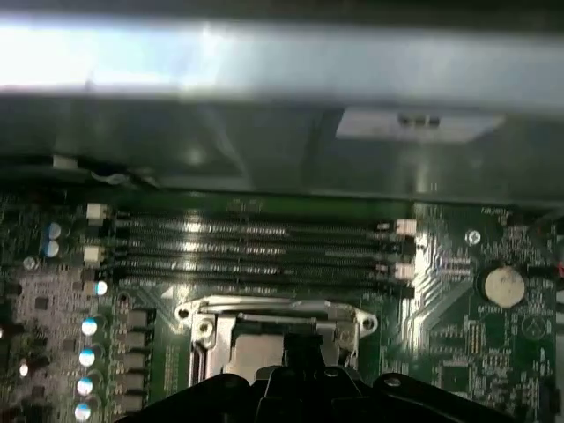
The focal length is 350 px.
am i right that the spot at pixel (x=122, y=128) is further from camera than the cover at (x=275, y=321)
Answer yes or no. no
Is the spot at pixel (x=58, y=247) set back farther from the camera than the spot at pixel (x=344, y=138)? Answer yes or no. yes
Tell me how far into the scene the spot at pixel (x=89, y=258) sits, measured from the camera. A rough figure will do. 6 in
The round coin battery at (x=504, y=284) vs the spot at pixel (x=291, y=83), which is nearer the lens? the spot at pixel (x=291, y=83)
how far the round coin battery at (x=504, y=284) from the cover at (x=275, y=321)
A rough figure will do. 5 in
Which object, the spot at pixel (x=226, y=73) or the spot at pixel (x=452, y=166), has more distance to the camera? the spot at pixel (x=452, y=166)
